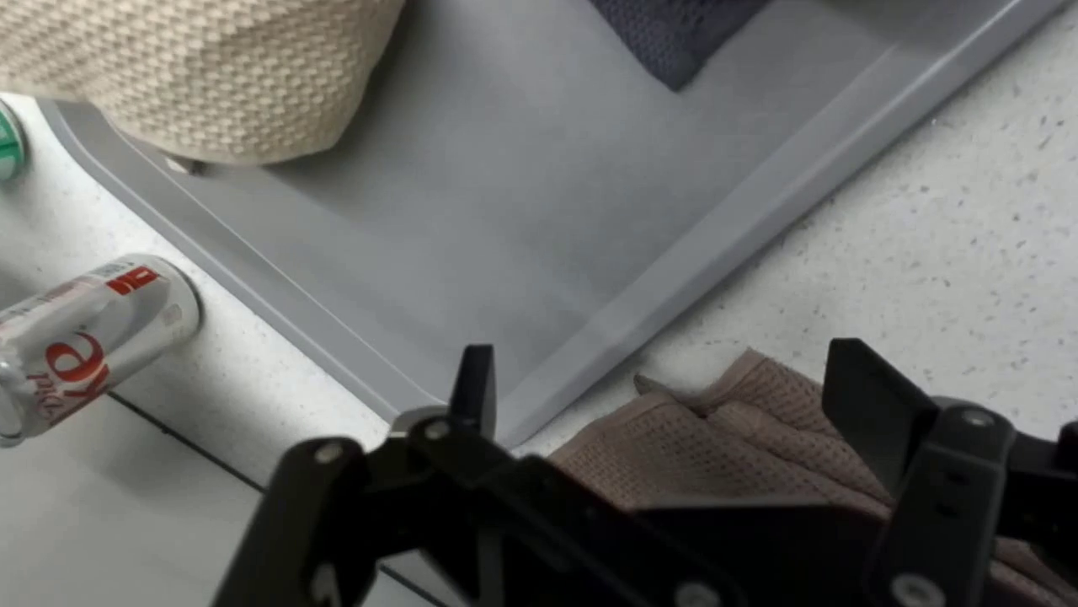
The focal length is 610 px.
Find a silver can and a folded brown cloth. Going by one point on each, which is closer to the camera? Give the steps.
Silver can: pixel (101, 346), depth ≈ 29.8 cm
Folded brown cloth: pixel (715, 447), depth ≈ 24.4 cm
Depths: 24.4 < 29.8
Closer: folded brown cloth
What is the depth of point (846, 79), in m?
0.209
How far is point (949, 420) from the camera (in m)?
0.111
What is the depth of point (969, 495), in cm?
8.4
